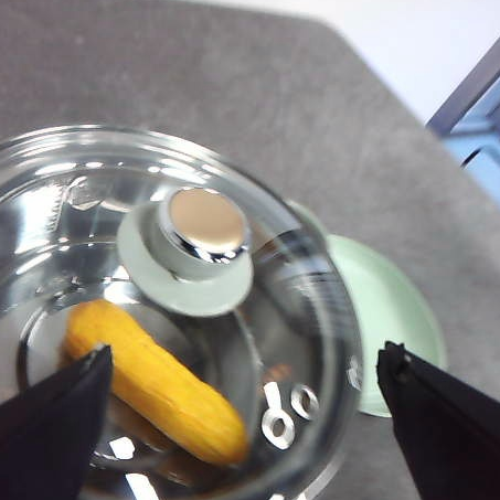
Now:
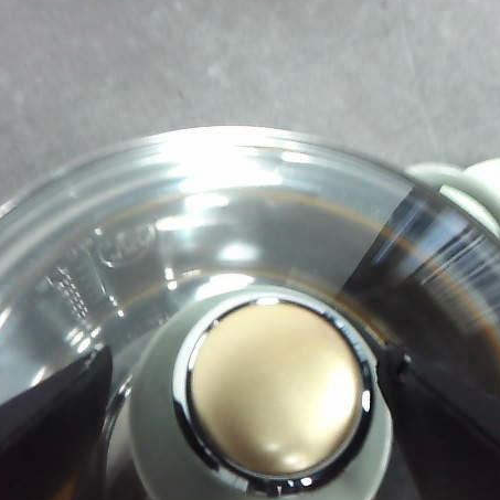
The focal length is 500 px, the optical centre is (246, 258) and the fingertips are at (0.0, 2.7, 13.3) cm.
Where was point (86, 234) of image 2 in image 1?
[77, 174]
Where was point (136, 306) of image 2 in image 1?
[71, 250]
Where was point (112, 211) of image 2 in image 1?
[101, 165]
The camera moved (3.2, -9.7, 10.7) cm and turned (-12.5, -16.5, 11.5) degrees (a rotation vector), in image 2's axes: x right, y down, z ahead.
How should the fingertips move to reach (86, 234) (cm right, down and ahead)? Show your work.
Same point in image 1: (77, 174)
Lens distortion: small
Corrected for the turn = (77, 174) rotated by (12.5, 16.5, -11.5) degrees = (198, 86)
Shift in y = 86 - 234 = -148 px
Pixels from centre = 86 - 258 = -172 px
Depth = (focal length * move down - pixels from centre * move ahead) / shift = (500 * (-9.7) - (-172) * 10.7) / (-148) = (-4850 - (-1840.4)) / (-148) = -3009.6 / (-148) = 20.3 cm
Right of the camera = (x - centre x) * depth / focal length = (86 - 246) * 20.3 / 500 = -6.5 cm
Down from the camera = (y - centre y) * depth / focal length = (234 - 258) * 20.3 / 500 = -1.0 cm
From the fingertips = (right, down, depth) - fingertips = (-6.5, -1.0, 20.3) - (0.0, 2.7, 13.3) = (-6.5, -3.7, 7.0) cm
Between the fingers? no
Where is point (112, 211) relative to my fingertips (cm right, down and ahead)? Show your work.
Same point in image 1: (101, 165)
Lens distortion: small
Corrected for the turn = (101, 165) rotated by (12.5, 16.5, -11.5) degrees = (218, 70)
Shift in y = 70 - 211 = -141 px
Pixels from centre = 70 - 258 = -188 px
Depth = (focal length * move down - pixels from centre * move ahead) / shift = (500 * (-9.7) - (-188) * 10.7) / (-141) = (-4850 - (-2011.6)) / (-141) = -2838.4 / (-141) = 20.1 cm
Right of the camera = (x - centre x) * depth / focal length = (112 - 246) * 20.1 / 500 = -5.4 cm
Down from the camera = (y - centre y) * depth / focal length = (211 - 258) * 20.1 / 500 = -1.9 cm
From the fingertips = (right, down, depth) - fingertips = (-5.4, -1.9, 20.1) - (0.0, 2.7, 13.3) = (-5.4, -4.6, 6.8) cm
Between the fingers? no
